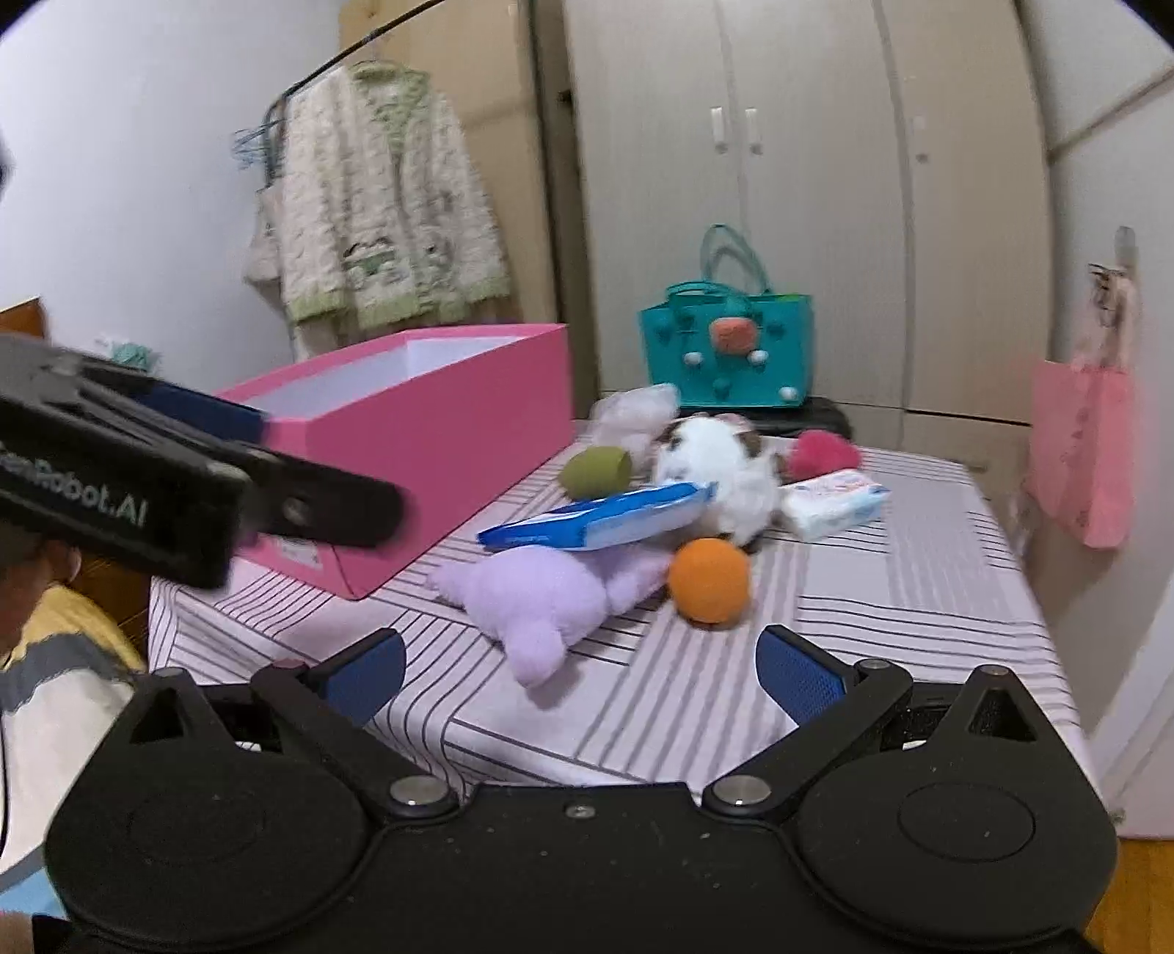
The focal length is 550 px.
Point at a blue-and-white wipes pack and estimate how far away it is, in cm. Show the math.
Pixel: (597, 520)
Opposite edges: (592, 500), (603, 548)
Apparent span = √((603 − 592)² + (548 − 500)²) = 49 px
Real span ≈ 2.3 cm
Depth = focal length × real span / apparent span = 550 × 2.3 / 49 = 25.8 cm
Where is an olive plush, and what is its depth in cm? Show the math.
Pixel: (595, 469)
Opposite edges: (558, 476), (632, 469)
Apparent span = √((632 − 558)² + (476 − 469)²) = 74 px
Real span ≈ 5.3 cm
Depth = focal length × real span / apparent span = 550 × 5.3 / 74 = 39.4 cm
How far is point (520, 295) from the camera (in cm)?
135.7
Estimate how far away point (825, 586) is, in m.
0.277
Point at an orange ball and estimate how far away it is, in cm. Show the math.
Pixel: (707, 579)
Opposite edges: (709, 538), (709, 630)
Apparent span = 630 − 538 = 92 px
Real span ≈ 4.4 cm
Depth = focal length × real span / apparent span = 550 × 4.4 / 92 = 26.3 cm
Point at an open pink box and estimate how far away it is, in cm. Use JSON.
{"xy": [433, 440], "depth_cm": 33.7}
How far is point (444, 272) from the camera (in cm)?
117.6
